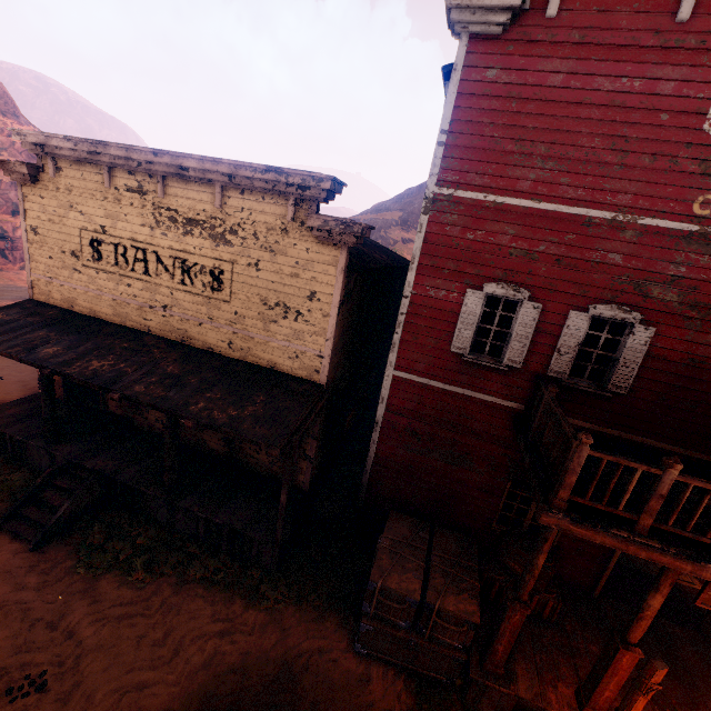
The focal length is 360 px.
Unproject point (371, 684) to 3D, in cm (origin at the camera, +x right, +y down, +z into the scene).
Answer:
(30, 621, 671)

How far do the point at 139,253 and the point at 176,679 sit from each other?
31.0 ft

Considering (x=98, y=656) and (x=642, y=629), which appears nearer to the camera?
(x=642, y=629)

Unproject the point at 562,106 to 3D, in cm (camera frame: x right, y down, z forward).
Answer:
(365, -440, 627)

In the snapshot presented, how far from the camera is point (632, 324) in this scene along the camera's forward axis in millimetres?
6750

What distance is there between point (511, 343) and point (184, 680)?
874 cm

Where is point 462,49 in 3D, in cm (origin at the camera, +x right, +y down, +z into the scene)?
(195, -556, 646)

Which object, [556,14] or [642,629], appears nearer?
[642,629]

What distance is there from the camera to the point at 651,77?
583cm

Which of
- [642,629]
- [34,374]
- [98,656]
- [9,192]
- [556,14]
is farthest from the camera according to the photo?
[9,192]

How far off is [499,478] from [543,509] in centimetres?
364

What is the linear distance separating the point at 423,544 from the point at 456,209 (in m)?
7.15

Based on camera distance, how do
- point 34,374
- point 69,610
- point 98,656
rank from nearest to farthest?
1. point 98,656
2. point 69,610
3. point 34,374

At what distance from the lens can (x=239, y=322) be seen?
918 cm

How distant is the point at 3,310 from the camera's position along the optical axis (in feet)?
33.9

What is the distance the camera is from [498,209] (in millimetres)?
6949

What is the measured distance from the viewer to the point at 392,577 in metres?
6.91

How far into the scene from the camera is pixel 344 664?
6945 mm

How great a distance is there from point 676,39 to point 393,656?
11868 millimetres

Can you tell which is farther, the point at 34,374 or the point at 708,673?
the point at 34,374

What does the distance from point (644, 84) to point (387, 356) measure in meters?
13.2

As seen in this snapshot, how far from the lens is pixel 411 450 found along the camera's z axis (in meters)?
8.78

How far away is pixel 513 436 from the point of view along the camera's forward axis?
7.96 meters
